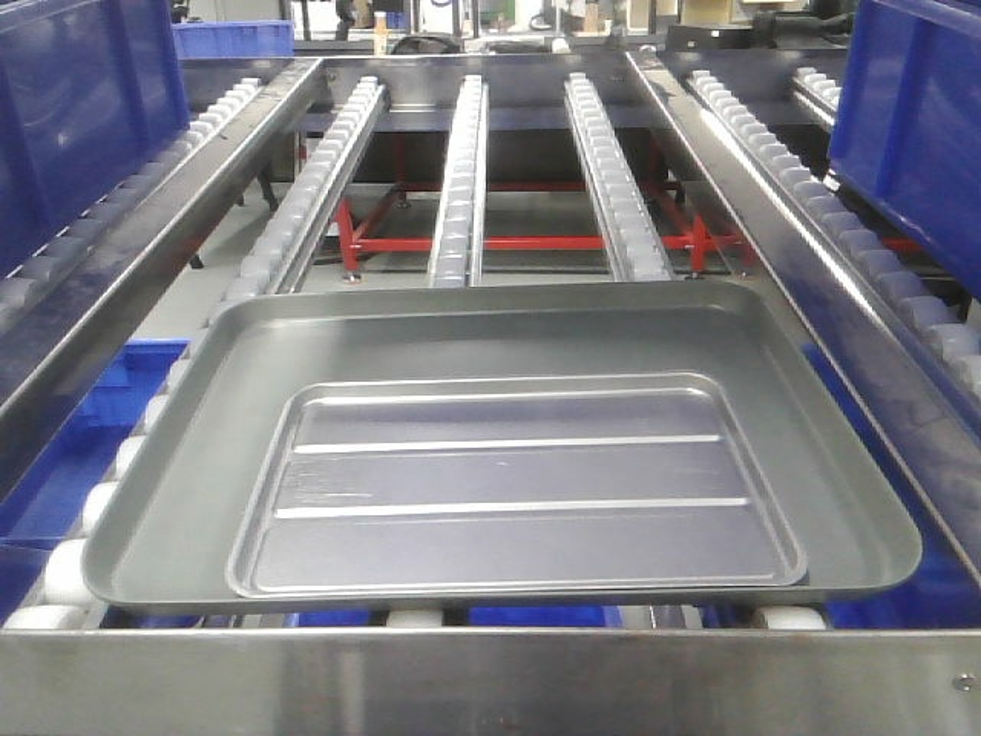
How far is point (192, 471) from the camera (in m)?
0.377
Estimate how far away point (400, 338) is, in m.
0.478
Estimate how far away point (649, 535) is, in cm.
32.8
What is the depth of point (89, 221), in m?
0.647
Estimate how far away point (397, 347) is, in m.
0.469
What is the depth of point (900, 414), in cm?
36.9
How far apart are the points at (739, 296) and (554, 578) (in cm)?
25.7
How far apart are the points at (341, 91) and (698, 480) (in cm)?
93.8
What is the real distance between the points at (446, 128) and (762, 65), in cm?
46.9
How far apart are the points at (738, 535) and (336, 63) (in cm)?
98.3
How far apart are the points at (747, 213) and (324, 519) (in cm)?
41.0
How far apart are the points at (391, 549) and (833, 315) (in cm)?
30.2
